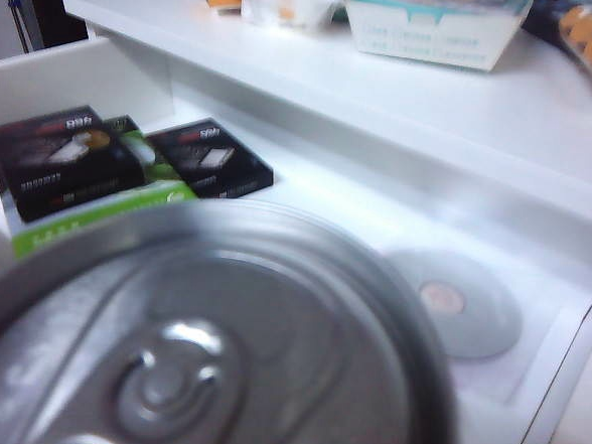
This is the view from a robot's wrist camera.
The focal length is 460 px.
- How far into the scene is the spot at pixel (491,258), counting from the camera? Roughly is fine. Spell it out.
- Thirty-nine centimetres.
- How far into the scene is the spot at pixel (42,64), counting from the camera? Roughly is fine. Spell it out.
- Forty-seven centimetres.
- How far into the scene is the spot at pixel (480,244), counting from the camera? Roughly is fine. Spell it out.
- Forty centimetres.
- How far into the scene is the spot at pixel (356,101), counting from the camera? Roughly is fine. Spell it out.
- Thirty-one centimetres.
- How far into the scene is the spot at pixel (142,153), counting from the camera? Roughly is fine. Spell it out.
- Forty-three centimetres.
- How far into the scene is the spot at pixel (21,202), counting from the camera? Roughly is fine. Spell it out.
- Thirty-five centimetres.
